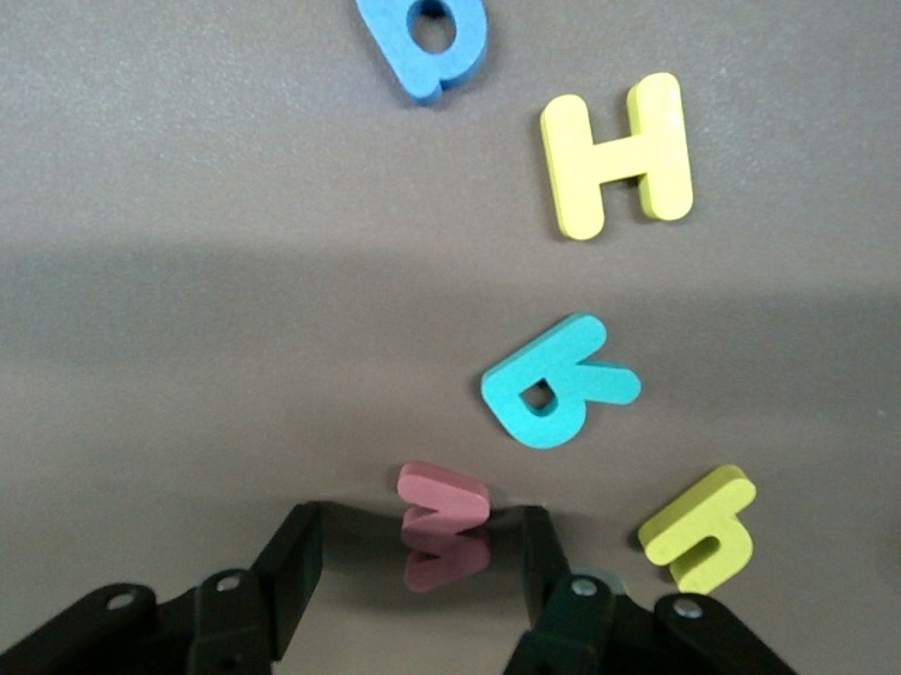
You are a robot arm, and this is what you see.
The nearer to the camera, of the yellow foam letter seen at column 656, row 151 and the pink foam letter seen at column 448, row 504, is the yellow foam letter.
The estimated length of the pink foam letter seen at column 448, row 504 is 3cm.
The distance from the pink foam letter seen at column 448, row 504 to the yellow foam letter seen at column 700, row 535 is 7cm.
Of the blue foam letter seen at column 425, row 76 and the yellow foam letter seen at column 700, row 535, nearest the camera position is the blue foam letter.
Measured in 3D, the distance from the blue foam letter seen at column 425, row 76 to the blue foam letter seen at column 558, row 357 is 7cm.
